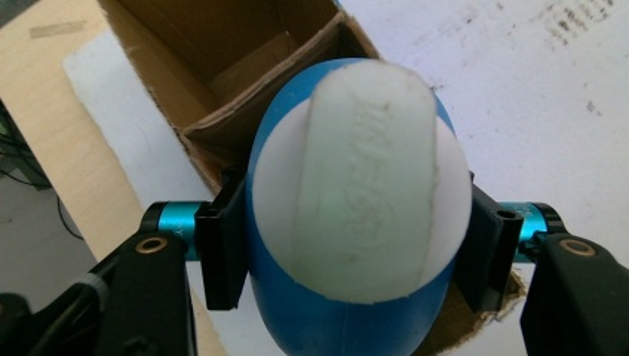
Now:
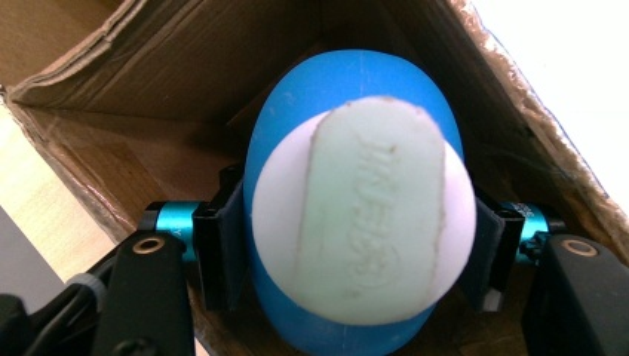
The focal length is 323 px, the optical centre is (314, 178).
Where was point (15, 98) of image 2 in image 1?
[186, 134]
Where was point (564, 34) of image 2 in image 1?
[507, 111]
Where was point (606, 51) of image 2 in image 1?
[536, 125]
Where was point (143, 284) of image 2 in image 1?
on the gripper
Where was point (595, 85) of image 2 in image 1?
[530, 149]
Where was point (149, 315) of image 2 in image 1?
on the gripper
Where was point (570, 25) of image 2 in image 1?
[511, 105]
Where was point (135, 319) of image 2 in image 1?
on the gripper
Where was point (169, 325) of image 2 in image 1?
on the gripper
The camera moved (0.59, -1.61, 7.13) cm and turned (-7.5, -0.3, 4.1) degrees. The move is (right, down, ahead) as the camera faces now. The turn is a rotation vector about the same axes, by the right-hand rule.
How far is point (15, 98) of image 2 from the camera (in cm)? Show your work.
Same point in image 1: (186, 134)
Lens distortion: small
Without the rotation = (186, 134) rotated by (7.5, 0.3, -4.1) degrees = (180, 100)
Disparity in x = 180 − 15 = 165 px
Pixels from centre = 180 − 314 = -134 px
Depth = (focal length × move right − pixels from centre × move ahead) / disparity = (323 × 0.59 − (-134) × 7.13) / 165 = (190.57 − (-955.42)) / 165 = 1145.99 / 165 = 6.9 cm
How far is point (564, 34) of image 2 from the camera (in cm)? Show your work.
Same point in image 1: (507, 111)
Lens distortion: small
Without the rotation = (507, 111) rotated by (7.5, 0.3, -4.1) degrees = (510, 51)
Disparity in x = 510 − 564 = -54 px
Pixels from centre = 510 − 314 = 196 px
Depth = (focal length × move right − pixels from centre × move ahead) / disparity = (323 × 0.59 − 196 × 7.13) / (-54) = (190.57 − 1397.48) / (-54) = -1206.91 / (-54) = 22.4 cm
